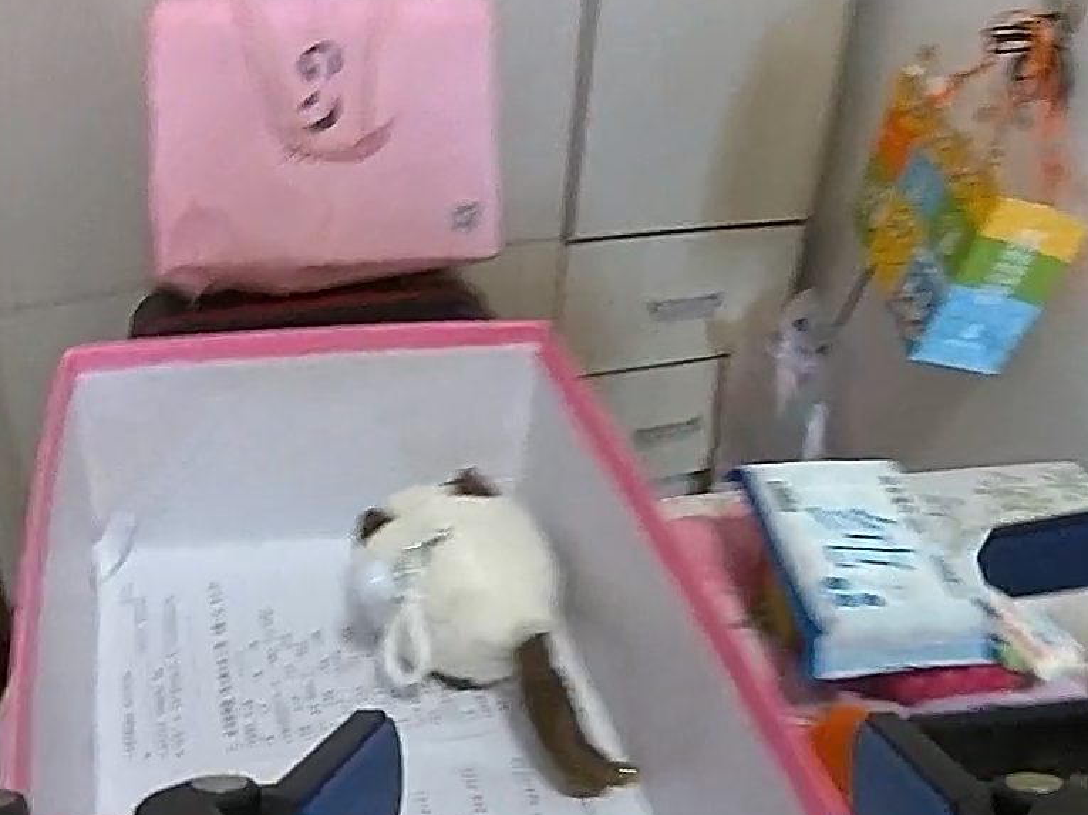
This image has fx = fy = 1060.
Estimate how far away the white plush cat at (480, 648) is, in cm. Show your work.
True size ~ 7.1 cm
Opposite edges: (390, 682), (565, 618)
Apparent size = sqrt((565 - 390)**2 + (682 - 618)**2) = 186 px
Depth = focal length * true size / apparent size = 1060 * 7.1 / 186 = 40.5 cm
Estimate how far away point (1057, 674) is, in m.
0.421
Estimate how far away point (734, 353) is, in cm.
140.6
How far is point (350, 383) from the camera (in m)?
0.433
